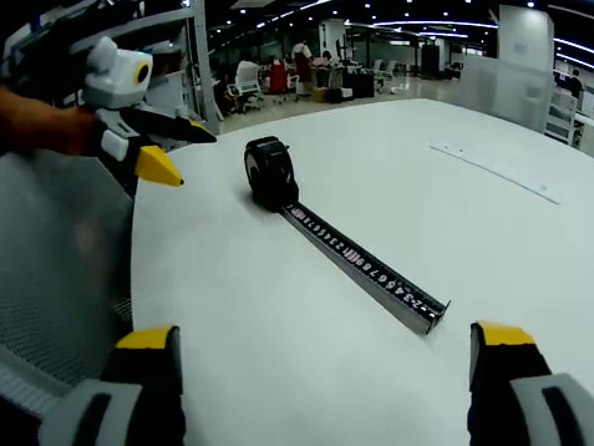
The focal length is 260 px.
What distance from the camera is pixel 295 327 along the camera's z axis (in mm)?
199

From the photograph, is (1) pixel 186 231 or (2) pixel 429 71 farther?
(2) pixel 429 71

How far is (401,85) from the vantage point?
4524 mm

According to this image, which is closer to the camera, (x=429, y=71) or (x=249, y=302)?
(x=249, y=302)

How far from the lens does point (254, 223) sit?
1.071 feet

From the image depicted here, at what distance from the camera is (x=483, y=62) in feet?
2.559

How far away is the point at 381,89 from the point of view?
441.8 centimetres

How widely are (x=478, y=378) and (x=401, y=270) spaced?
0.563 feet

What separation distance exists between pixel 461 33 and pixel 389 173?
656.4 centimetres

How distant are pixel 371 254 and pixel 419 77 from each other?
608.0 cm

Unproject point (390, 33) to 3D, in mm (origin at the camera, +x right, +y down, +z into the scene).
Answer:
(2017, -4403, 4631)

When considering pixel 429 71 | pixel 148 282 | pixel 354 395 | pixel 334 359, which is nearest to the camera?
pixel 354 395

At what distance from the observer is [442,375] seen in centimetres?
14.2

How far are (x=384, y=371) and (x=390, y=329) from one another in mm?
38

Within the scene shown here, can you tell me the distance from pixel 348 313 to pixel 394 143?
1.459 feet

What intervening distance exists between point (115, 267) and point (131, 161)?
173mm

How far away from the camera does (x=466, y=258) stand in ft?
0.760

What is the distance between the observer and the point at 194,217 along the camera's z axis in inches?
14.01

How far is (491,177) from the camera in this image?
372 mm

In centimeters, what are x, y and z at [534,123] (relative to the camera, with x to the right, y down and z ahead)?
(92.2, -39.5, 66.1)

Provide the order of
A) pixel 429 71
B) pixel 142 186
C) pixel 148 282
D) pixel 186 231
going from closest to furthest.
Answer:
pixel 148 282 < pixel 186 231 < pixel 142 186 < pixel 429 71

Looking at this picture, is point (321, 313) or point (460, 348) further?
point (321, 313)

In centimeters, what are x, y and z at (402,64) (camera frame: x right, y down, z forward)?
(224.9, -353.8, 471.7)
